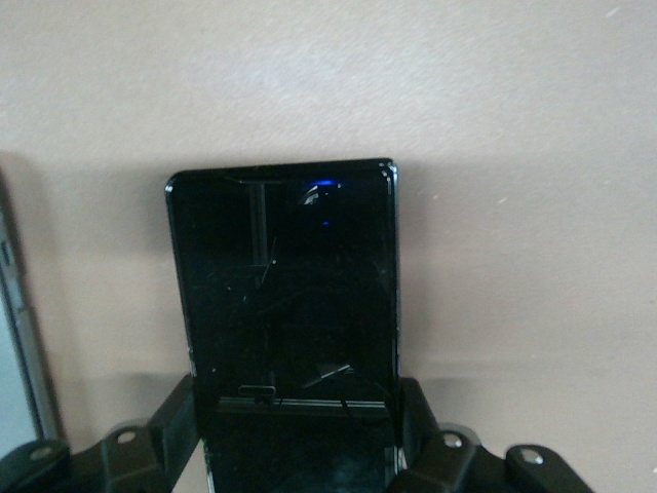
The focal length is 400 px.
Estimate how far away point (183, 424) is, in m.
0.132
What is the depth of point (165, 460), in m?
0.118
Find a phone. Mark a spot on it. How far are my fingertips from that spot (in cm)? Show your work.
Where the fingertips would meet: pixel (304, 392), depth ~ 16.4 cm
Phone: pixel (283, 277), depth ~ 12.2 cm
Ahead = object depth - fingertip depth = 12.2 - 16.4 = -4.2 cm
Right of the fingertips ~ -0.4 cm
Down from the fingertips ~ -5.1 cm
Total distance = sqrt(ahead**2 + right**2 + down**2) = sqrt((-4.2)**2 + (-0.4)**2 + (-5.1)**2) = 6.6 cm
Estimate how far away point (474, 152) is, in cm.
12.8
